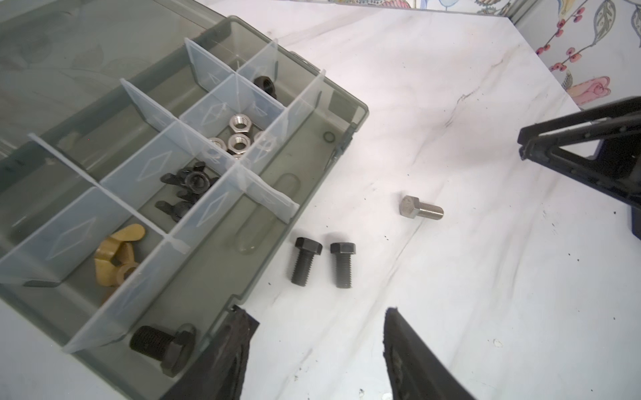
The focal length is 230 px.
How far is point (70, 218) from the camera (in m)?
0.156
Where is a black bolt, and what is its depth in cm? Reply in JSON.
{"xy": [310, 247], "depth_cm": 21.0}
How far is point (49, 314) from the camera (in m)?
0.143
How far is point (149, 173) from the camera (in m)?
0.194
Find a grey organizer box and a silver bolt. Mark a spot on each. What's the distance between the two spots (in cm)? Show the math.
Grey organizer box: pixel (205, 256), depth ≈ 20.9 cm
Silver bolt: pixel (412, 209), depth ≈ 25.4 cm
Gap in the image plane ≈ 21.4 cm
Depth gap = 25.4 - 20.9 = 4.5 cm
Distance = sqrt(gap in the image plane^2 + depth gap^2) = sqrt(21.4^2 + 4.5^2) = 21.9 cm
